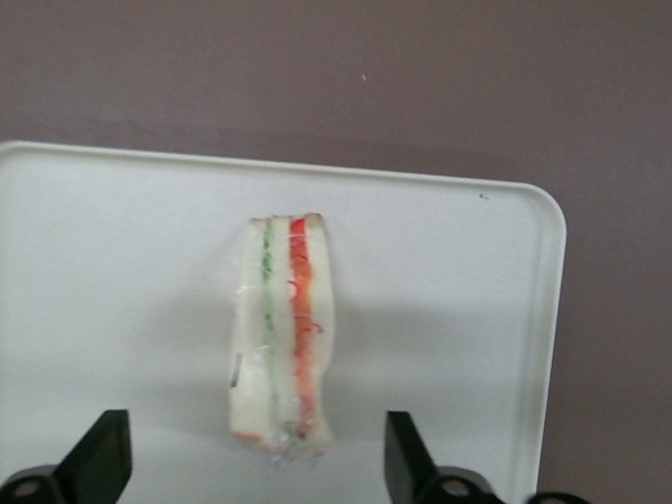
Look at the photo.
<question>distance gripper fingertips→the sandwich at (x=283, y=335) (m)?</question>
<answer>0.124</answer>
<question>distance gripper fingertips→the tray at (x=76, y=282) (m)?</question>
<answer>0.199</answer>
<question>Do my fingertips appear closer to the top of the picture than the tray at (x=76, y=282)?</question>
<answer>no</answer>
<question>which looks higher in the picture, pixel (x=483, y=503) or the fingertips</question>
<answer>the fingertips</answer>
